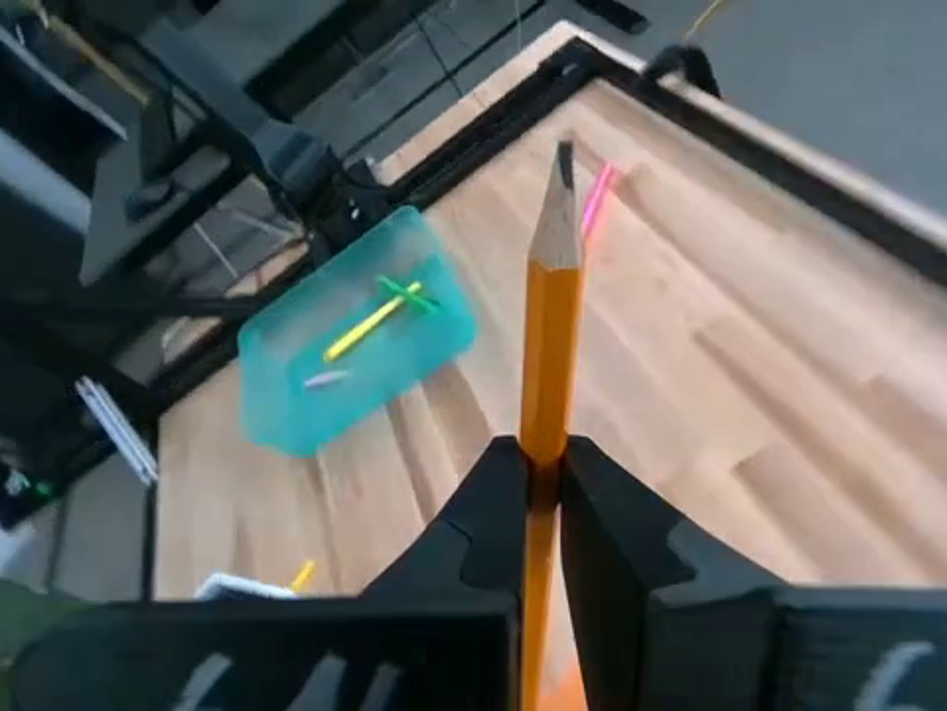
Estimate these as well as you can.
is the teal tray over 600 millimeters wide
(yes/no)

No

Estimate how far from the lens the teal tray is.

Roughly 696 millimeters

